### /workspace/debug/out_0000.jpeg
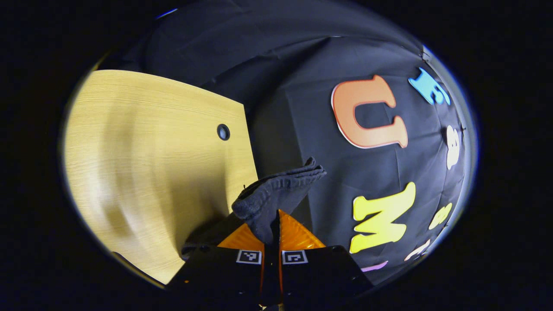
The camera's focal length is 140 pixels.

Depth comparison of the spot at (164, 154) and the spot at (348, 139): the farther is the spot at (348, 139).
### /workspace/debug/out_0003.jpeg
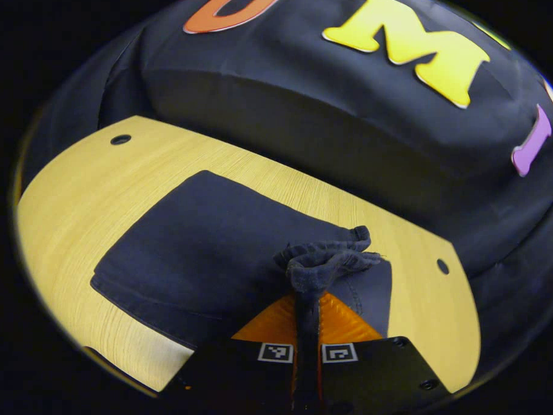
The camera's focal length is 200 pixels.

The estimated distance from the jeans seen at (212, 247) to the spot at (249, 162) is 23 centimeters.
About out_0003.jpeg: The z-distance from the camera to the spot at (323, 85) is 28 centimeters.
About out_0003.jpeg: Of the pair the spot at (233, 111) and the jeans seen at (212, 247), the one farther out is the spot at (233, 111).
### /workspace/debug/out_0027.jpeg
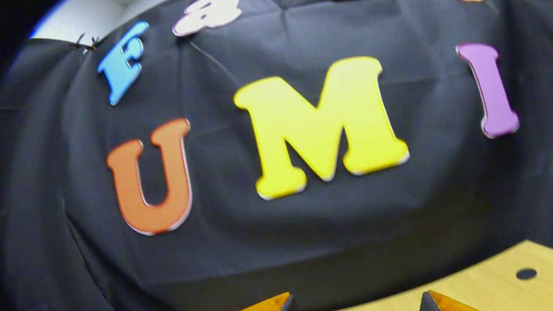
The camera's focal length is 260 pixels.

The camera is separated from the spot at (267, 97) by 46 centimeters.
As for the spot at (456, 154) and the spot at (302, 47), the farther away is the spot at (302, 47).
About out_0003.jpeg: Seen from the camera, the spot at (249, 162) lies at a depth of 37 centimeters.
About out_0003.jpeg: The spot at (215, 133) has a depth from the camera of 40 centimeters.
